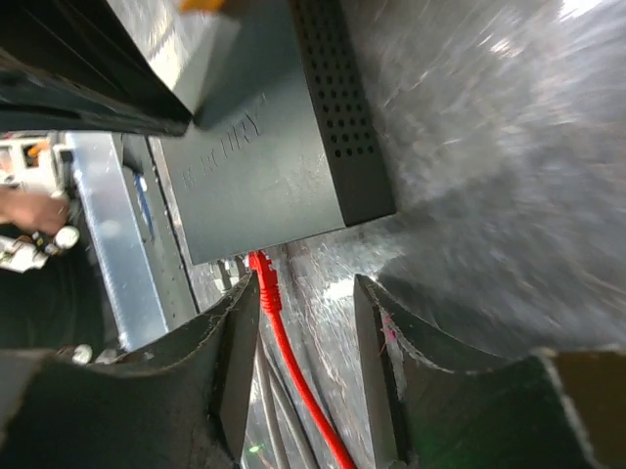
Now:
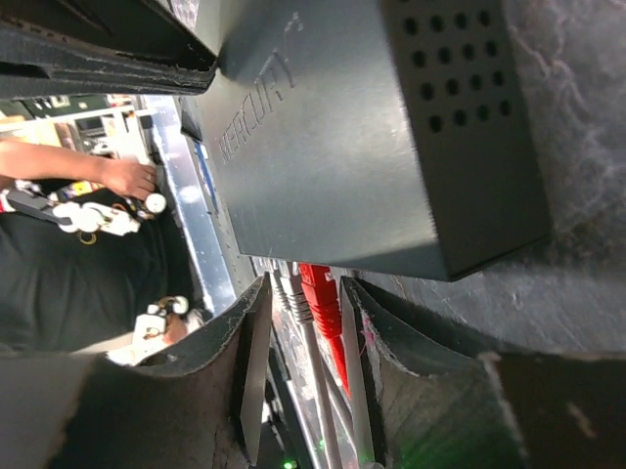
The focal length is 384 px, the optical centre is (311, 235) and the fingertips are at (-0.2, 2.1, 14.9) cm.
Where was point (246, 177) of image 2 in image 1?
[209, 194]
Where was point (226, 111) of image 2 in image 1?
[196, 150]
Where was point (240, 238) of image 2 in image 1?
[193, 249]
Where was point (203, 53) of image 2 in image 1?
[184, 111]
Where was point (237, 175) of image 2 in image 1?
[199, 196]
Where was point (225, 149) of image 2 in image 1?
[188, 178]
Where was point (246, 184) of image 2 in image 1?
[208, 199]
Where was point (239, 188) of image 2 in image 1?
[199, 203]
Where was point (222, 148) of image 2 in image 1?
[185, 177]
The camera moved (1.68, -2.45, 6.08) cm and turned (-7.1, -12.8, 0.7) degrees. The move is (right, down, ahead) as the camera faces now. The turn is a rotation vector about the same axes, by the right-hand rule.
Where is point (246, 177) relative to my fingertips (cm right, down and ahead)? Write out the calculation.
In image 1: (209, 194)
Lens distortion: small
Corrected for the turn = (209, 194) rotated by (7.1, 12.8, -0.7) degrees = (295, 148)
Parallax in x = 295 - 246 = 49 px
Pixels from centre = 295 - 311 = -16 px
Depth = (focal length · move right - pixels from centre · move ahead) / parallax = (384 · 1.68 - (-16) · 6.08) / 49 = (645.12 - (-97.28)) / 49 = 742.4 / 49 = 15.2 cm
Right of the camera = (x - centre x) · depth / focal length = (246 - 311) · 15.2 / 384 = -2.6 cm
Down from the camera = (y - centre y) · depth / focal length = (177 - 235) · 15.2 / 384 = -2.3 cm
From the fingertips = (right, down, depth) - fingertips = (-2.6, -2.3, 15.2) - (-0.2, 2.1, 14.9) = (-2.4, -4.4, 0.3) cm
Between the fingers? no
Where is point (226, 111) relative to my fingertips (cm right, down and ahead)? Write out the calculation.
In image 1: (196, 150)
Lens distortion: small
Corrected for the turn = (196, 150) rotated by (7.1, 12.8, -0.7) degrees = (281, 104)
Parallax in x = 281 - 226 = 55 px
Pixels from centre = 281 - 311 = -30 px
Depth = (focal length · move right - pixels from centre · move ahead) / parallax = (384 · 1.68 - (-30) · 6.08) / 55 = (645.12 - (-182.4)) / 55 = 827.52 / 55 = 15.0 cm
Right of the camera = (x - centre x) · depth / focal length = (226 - 311) · 15.0 / 384 = -3.3 cm
Down from the camera = (y - centre y) · depth / focal length = (111 - 235) · 15.0 / 384 = -4.8 cm
From the fingertips = (right, down, depth) - fingertips = (-3.3, -4.8, 15.0) - (-0.2, 2.1, 14.9) = (-3.1, -6.9, 0.1) cm
Between the fingers? no
